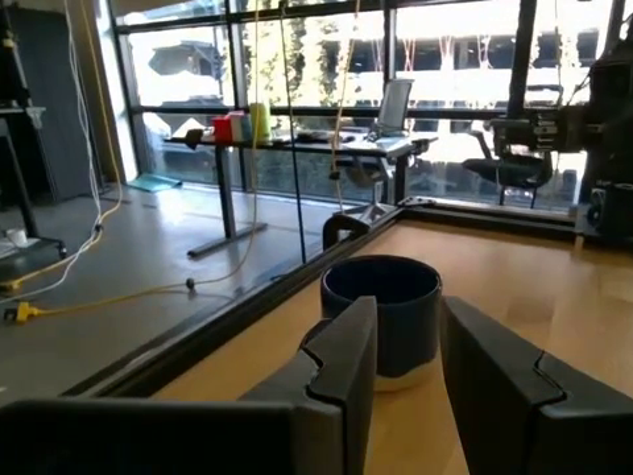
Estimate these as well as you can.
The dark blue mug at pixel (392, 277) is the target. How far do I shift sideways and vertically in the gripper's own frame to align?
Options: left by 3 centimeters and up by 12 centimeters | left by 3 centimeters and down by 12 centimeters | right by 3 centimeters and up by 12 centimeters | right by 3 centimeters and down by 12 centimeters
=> right by 3 centimeters and down by 12 centimeters
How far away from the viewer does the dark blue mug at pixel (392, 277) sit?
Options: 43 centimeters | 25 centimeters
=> 43 centimeters
